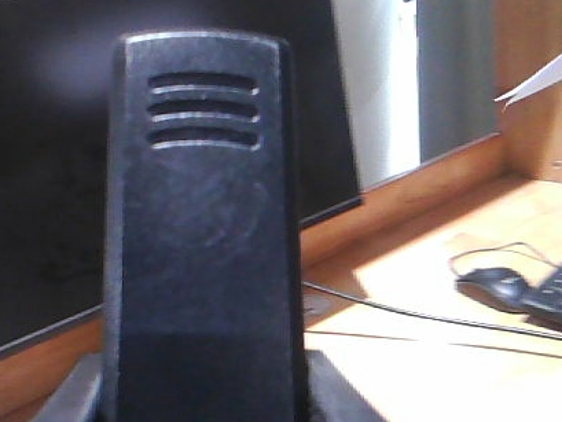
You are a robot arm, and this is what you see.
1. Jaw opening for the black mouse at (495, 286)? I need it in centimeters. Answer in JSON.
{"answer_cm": 5}
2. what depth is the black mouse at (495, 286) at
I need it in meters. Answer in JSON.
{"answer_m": 0.86}
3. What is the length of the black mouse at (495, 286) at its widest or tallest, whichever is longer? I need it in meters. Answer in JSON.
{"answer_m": 0.09}
